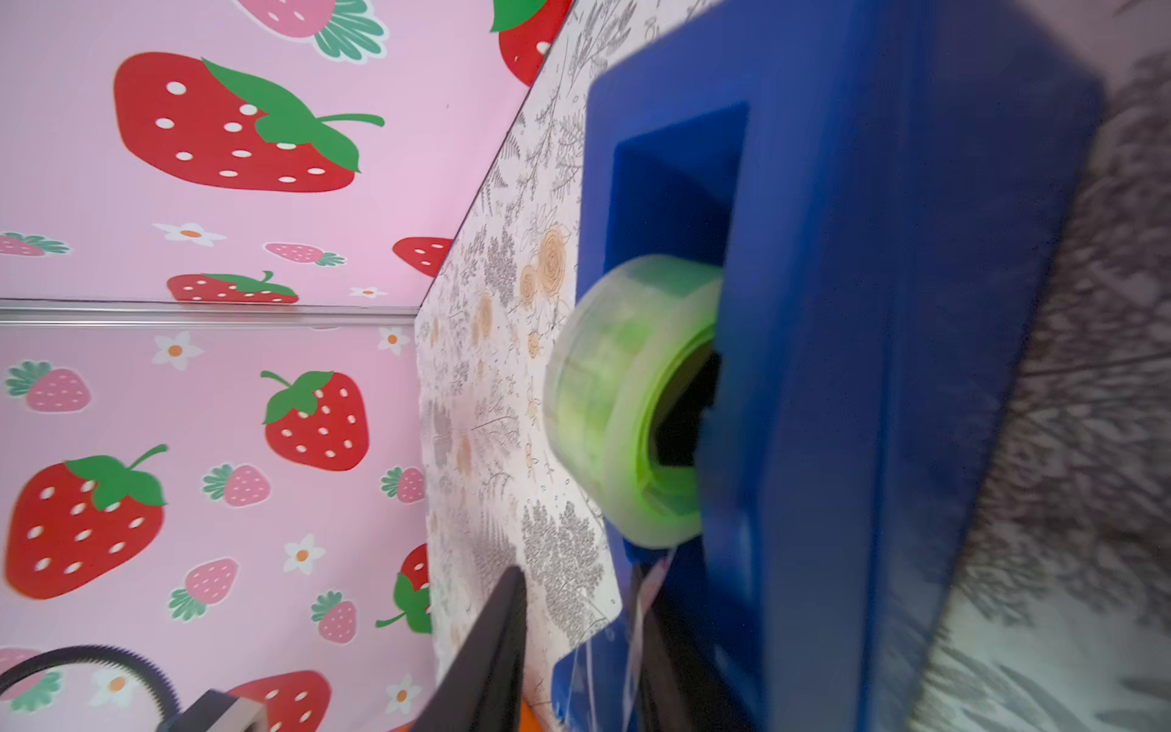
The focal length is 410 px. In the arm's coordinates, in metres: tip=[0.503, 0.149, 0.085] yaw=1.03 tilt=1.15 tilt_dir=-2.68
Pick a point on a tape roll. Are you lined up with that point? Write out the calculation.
Tape roll: pixel (632, 349)
Spot straight below the gripper: (768, 534)
Offset right in the picture ≈ 0.039 m (measured in the arm's xy plane; from this camera angle, the point appears left of the landing spot)
Offset up in the picture ≈ 0.049 m
Picture right, in the arm's axes = (cos(yaw), sin(yaw)) = (cos(1.03), sin(1.03)) = (0.515, 0.857)
Picture up, in the arm's axes = (-sin(yaw), cos(yaw)) = (-0.857, 0.515)
Move = offset right · picture right + offset up · picture up = 0.039 · (0.515, 0.857) + 0.049 · (-0.857, 0.515) = (-0.022, 0.059) m
New position = tip + move = (0.503, 0.149) + (-0.022, 0.059) = (0.481, 0.208) m
Length of the move = √((-0.022)² + 0.059²) = 0.063 m
Lined up (within 0.02 m)? 0.063 ≥ 0.02, so no
